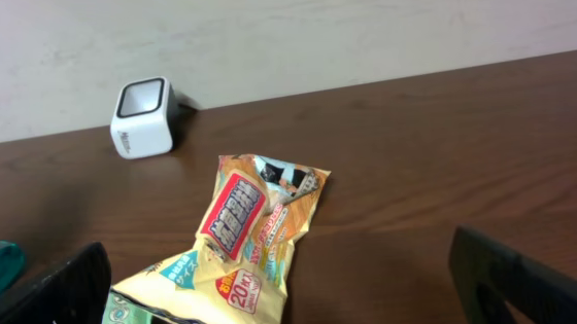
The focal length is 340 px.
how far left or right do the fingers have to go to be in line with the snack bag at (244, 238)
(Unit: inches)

From here, 0.9 inches to the left.

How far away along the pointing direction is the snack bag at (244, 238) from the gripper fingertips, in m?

Around 0.156 metres to go.

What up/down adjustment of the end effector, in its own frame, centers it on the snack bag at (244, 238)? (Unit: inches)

Go 4.8 inches down.

